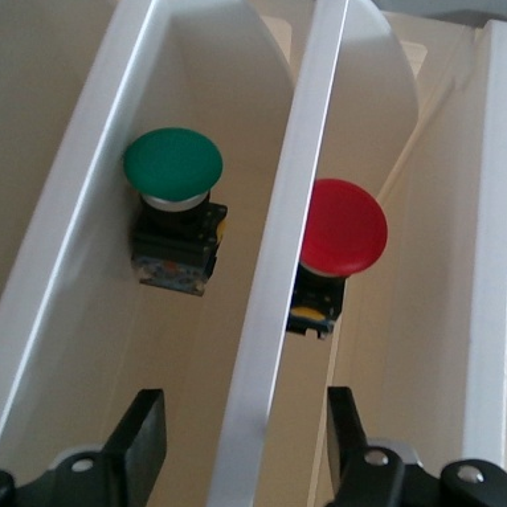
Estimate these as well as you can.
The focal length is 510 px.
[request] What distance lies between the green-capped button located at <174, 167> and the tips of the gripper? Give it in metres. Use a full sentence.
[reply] From the fingertips, the distance to the green-capped button located at <174, 167> comes to 0.096 metres.
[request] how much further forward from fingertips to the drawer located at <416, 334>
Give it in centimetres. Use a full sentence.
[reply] To be level with the drawer located at <416, 334>, the gripper must still advance 4.1 centimetres.
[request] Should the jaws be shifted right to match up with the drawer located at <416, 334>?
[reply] Yes
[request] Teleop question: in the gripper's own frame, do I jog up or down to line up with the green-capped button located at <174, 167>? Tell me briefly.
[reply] It's up in the gripper's frame.
